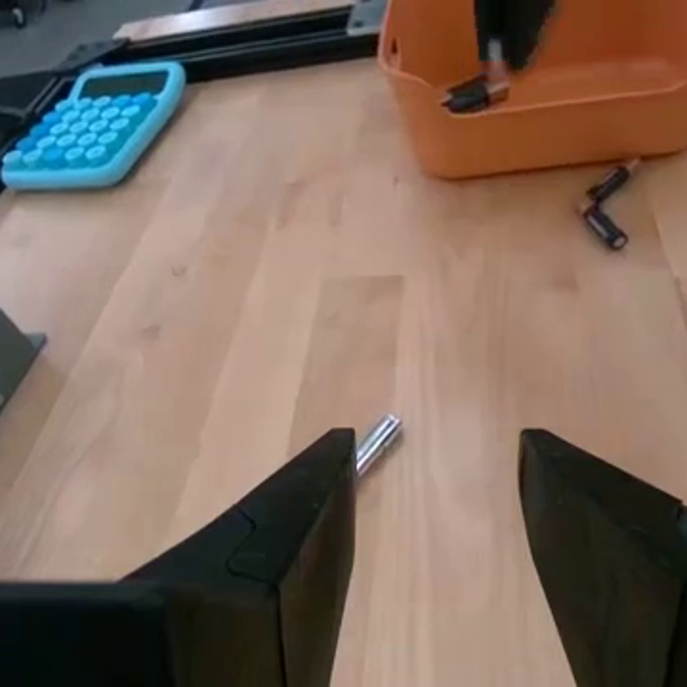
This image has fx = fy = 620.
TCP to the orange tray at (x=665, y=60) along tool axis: 0.36 m
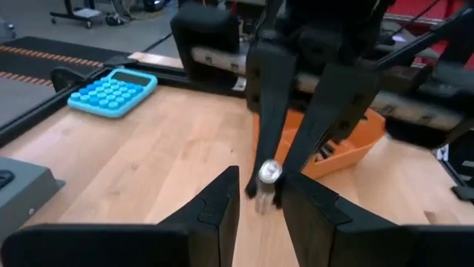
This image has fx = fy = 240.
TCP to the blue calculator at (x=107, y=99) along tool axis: 0.34 m
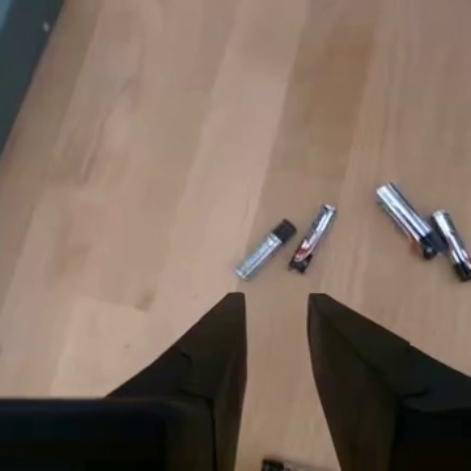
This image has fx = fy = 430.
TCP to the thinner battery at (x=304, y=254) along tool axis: 0.13 m
